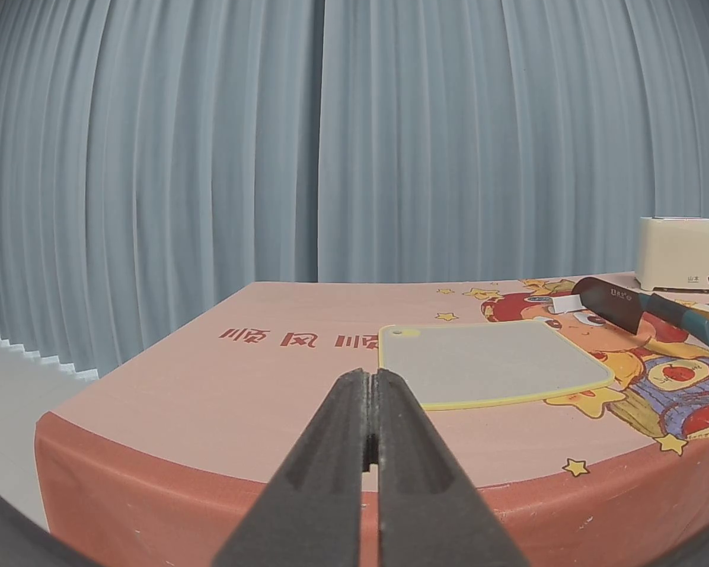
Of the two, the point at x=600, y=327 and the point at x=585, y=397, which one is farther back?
the point at x=600, y=327
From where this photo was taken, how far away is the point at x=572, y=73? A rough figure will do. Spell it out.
ninety-six centimetres
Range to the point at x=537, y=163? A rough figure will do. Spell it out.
one hundred nine centimetres
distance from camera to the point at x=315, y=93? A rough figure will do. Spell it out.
one hundred seven centimetres
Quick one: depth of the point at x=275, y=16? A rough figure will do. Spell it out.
ninety-eight centimetres
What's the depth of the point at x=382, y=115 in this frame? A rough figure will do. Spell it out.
one hundred eight centimetres
